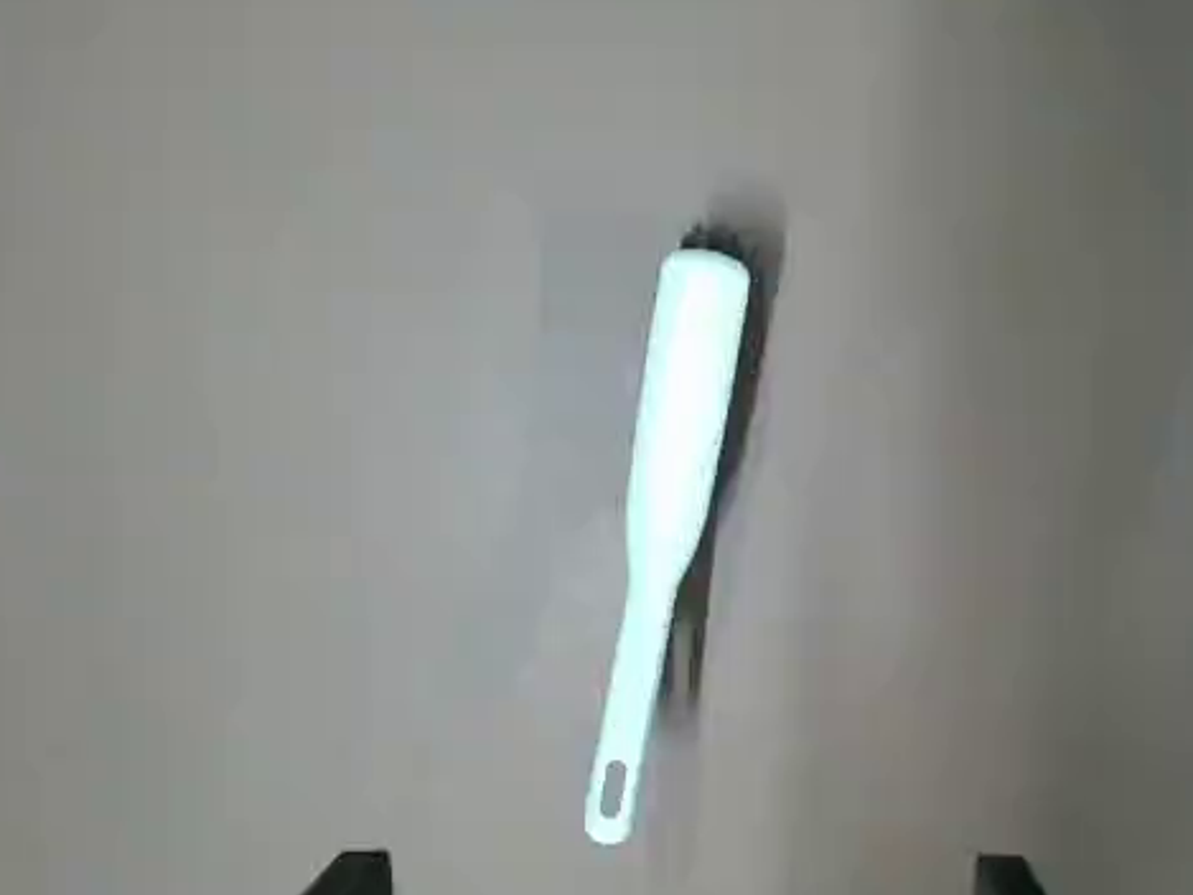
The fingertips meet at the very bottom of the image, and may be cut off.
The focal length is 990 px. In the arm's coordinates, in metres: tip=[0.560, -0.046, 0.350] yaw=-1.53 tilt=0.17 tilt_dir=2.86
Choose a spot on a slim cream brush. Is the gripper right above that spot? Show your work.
Slim cream brush: at (670, 479)
Where the gripper would land: (775, 450)
Gap right in the image ≈ -0.045 m
Gap up in the image ≈ -0.004 m
Image right, in the arm's axes = (cos(yaw), sin(yaw)) = (cos(-1.53), sin(-1.53)) = (0.041, -0.999)
Image up, in the arm's axes = (-sin(yaw), cos(yaw)) = (0.999, 0.041)
Move = gap right * image right + gap up * image up = -0.045 * (0.041, -0.999) + (-0.004) * (0.999, 0.041) = (-0.006, 0.045) m
Target = tip + move = (0.560, -0.046) + (-0.006, 0.045) = (0.554, -0.001) m
Distance to move = sqrt((-0.006)^2 + 0.045^2) = 0.045 m
Lined up (within 0.02 m)? 0.045 >= 0.02, so no
